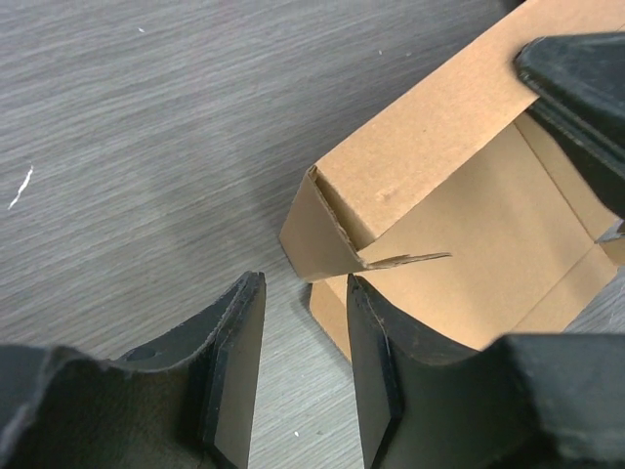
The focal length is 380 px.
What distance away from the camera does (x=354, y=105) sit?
25.7 cm

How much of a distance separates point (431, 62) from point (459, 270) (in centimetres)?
14.9

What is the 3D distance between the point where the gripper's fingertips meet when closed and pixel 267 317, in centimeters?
9.7

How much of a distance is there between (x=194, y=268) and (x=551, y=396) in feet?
0.709

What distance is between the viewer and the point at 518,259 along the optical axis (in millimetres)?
275

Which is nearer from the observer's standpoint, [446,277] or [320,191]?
[320,191]

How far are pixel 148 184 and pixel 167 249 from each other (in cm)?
4.0

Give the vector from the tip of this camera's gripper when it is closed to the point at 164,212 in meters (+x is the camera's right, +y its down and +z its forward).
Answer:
(-0.084, -0.032, 0.075)

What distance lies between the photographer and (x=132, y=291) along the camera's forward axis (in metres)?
0.219

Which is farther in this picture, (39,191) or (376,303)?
(39,191)

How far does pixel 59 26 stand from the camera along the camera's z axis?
8.40 inches

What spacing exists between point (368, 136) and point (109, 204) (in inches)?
6.60

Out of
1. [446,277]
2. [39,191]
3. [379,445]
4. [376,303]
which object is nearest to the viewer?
[379,445]

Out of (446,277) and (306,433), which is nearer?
(306,433)

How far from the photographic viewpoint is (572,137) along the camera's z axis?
5.16 inches

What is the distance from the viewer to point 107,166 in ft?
0.713

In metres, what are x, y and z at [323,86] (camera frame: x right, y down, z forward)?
(0.007, -0.099, 0.252)

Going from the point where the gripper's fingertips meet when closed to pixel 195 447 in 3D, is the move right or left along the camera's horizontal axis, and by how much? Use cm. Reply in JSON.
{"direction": "left", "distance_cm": 1.8}

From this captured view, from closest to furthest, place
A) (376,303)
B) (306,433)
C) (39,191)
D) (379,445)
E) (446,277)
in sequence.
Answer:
(379,445) → (376,303) → (39,191) → (306,433) → (446,277)

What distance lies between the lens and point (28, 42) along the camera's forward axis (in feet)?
0.686

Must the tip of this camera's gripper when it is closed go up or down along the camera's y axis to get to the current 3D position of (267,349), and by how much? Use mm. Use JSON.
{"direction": "down", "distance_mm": 51}

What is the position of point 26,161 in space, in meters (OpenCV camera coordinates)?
(-0.157, -0.041, 0.207)

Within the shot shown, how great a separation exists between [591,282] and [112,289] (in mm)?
332

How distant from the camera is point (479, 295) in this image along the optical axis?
266 millimetres

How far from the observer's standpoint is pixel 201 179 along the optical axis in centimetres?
23.0

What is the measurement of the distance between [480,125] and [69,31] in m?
0.228

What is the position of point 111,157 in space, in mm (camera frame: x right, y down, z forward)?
(-116, -45, 218)
